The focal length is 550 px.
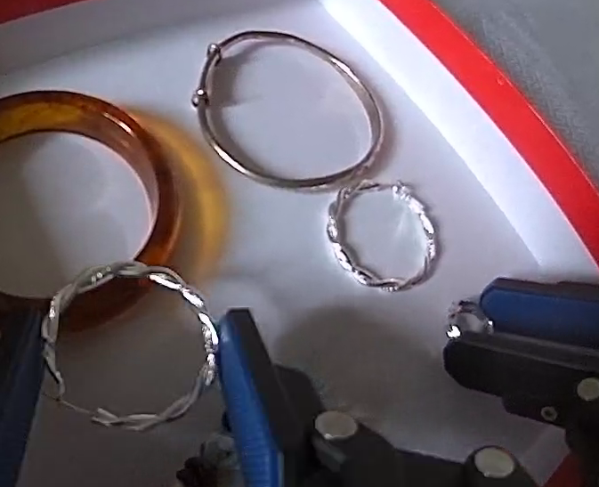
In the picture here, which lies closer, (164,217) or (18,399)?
(18,399)

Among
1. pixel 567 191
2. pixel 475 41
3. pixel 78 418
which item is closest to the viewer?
pixel 78 418

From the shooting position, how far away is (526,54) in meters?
0.26

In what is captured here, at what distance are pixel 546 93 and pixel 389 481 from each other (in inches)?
8.90

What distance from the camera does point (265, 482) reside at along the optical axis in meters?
0.08

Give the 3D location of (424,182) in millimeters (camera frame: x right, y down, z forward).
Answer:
(45, -21, 193)

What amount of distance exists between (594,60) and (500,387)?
0.24 metres

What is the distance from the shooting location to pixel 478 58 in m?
0.18

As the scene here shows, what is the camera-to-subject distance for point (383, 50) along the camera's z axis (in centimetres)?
21.5

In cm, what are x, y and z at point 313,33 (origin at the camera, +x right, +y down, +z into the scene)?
(0.9, -8.5, 21.5)

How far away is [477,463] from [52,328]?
91 mm

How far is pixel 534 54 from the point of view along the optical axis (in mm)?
261

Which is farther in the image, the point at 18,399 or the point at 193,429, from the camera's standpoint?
the point at 193,429

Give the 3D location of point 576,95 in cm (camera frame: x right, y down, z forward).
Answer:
(15.0, -6.8, 25.3)

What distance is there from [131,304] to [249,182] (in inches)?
2.24

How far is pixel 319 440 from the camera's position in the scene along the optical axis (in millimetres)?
83

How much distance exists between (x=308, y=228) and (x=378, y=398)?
0.181 feet

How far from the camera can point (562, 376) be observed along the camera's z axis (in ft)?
0.41

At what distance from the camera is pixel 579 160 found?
0.22m

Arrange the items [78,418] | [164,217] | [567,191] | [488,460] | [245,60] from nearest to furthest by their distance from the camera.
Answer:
[488,460]
[78,418]
[164,217]
[567,191]
[245,60]

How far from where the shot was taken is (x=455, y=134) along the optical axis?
0.21 m

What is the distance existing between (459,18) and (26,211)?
0.23 m

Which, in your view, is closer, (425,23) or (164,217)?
(164,217)
